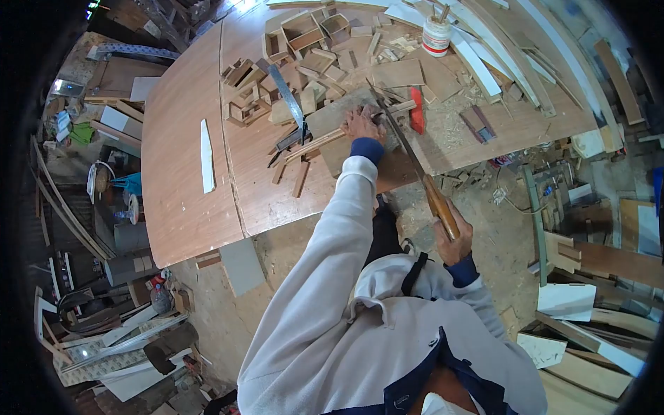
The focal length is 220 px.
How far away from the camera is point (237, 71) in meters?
0.580

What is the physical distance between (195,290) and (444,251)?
94.68 inches

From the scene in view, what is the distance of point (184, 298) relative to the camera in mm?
1862

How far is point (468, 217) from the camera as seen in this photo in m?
1.132

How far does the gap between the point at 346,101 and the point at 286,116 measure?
0.576ft

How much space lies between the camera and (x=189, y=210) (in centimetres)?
75.6

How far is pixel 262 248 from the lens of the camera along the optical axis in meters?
1.541

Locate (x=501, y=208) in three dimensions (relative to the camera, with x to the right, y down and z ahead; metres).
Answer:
(1.075, -0.005, 1.071)

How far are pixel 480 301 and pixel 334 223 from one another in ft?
1.033

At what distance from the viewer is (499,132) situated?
42.7 centimetres

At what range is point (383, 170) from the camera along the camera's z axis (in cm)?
52.9

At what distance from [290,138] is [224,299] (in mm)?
1795

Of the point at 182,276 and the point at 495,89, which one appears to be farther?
the point at 182,276

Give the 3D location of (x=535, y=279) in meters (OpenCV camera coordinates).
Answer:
(1.483, 0.519, 0.981)

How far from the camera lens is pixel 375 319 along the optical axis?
10.72 inches

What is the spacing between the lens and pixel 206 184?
0.701 metres

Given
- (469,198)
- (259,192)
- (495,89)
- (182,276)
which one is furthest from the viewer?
(182,276)

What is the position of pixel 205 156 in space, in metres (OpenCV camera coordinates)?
(-0.483, -0.198, 0.707)

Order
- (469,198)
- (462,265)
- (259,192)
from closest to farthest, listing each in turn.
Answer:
(462,265) < (259,192) < (469,198)

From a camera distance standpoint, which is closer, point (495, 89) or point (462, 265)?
point (462, 265)

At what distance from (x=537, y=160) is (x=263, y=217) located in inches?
65.17

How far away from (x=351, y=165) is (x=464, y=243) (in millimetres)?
258
